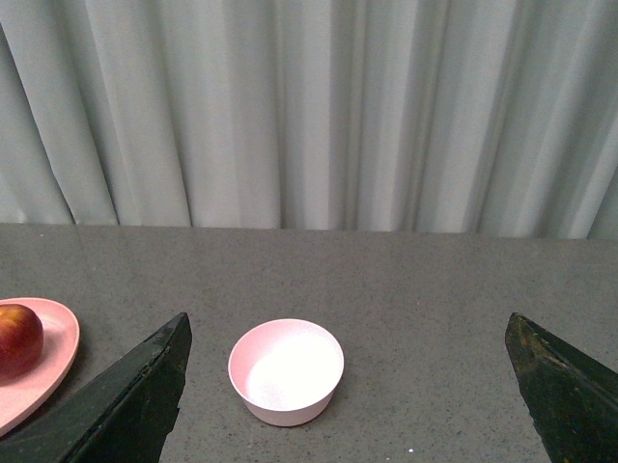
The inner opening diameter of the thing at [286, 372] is 11 cm.
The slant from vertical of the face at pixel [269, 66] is 1°.
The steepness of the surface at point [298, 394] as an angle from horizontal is 3°.
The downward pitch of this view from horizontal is 30°.
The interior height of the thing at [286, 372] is 4 cm.
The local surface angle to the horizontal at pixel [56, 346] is 12°.
